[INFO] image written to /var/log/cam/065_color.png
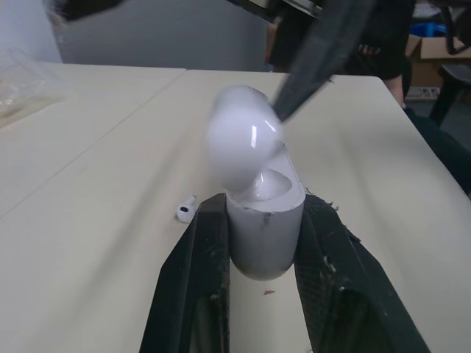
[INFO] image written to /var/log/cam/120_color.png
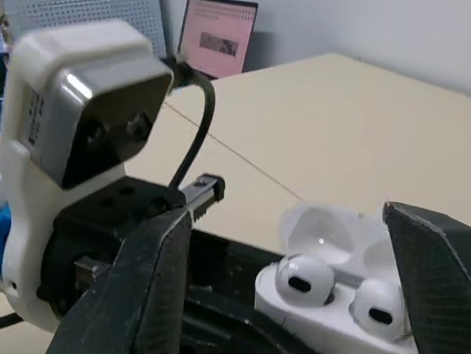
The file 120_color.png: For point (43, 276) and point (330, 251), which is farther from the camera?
point (43, 276)

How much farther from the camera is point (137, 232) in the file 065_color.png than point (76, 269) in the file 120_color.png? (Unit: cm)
6.4

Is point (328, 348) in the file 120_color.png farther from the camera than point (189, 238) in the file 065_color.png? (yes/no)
yes

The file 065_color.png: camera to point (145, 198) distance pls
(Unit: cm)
24.9

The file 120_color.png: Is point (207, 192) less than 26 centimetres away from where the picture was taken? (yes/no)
yes

